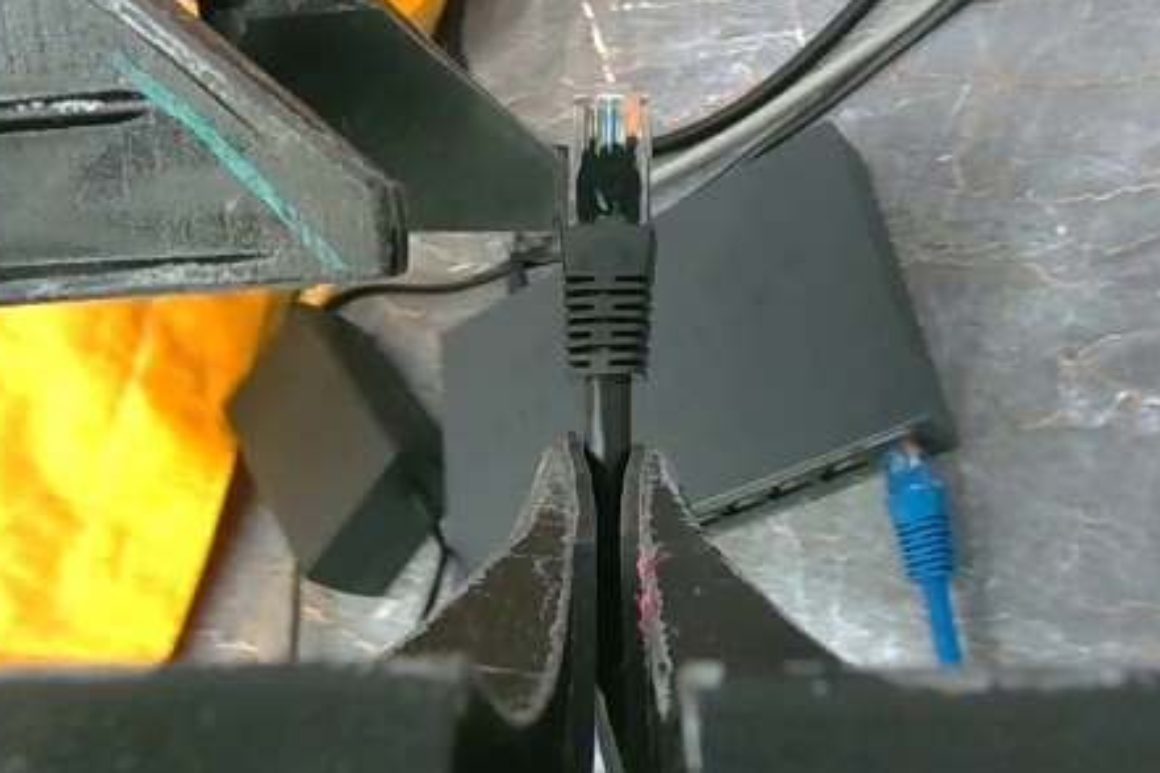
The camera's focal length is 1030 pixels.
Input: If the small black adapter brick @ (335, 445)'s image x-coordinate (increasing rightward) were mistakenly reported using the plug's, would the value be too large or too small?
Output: too large
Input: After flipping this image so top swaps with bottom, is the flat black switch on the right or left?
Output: right
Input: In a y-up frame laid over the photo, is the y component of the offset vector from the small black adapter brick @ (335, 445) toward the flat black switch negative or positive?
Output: positive
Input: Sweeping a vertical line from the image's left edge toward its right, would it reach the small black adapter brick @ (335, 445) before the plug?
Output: yes
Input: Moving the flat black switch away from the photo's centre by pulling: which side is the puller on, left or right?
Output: right
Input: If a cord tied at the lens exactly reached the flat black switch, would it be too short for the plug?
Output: no
